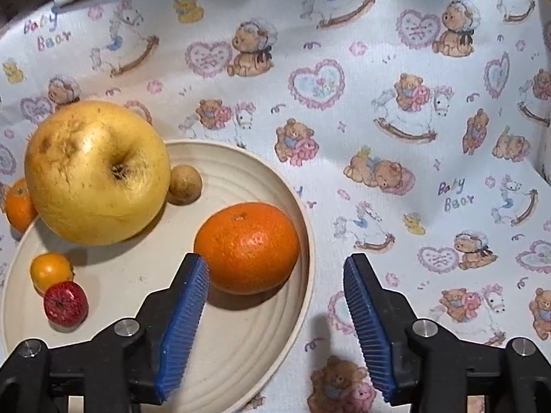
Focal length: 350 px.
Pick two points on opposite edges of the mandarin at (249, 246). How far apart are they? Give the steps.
Real span ≈ 4.5 cm
Edges: (227, 207), (274, 291)
Apparent span = √((274 − 227)² + (291 − 207)²) = 96 px
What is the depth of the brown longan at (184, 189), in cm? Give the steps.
Real span ≈ 2.6 cm
Edges: (182, 205), (189, 165)
Apparent span = √((189 − 182)² + (205 − 165)²) = 41 px
Distance = focal length × real span / apparent span = 350 × 2.6 / 41 = 22.2 cm
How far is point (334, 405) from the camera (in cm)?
12.5
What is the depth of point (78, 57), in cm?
18.1
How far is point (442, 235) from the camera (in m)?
0.216
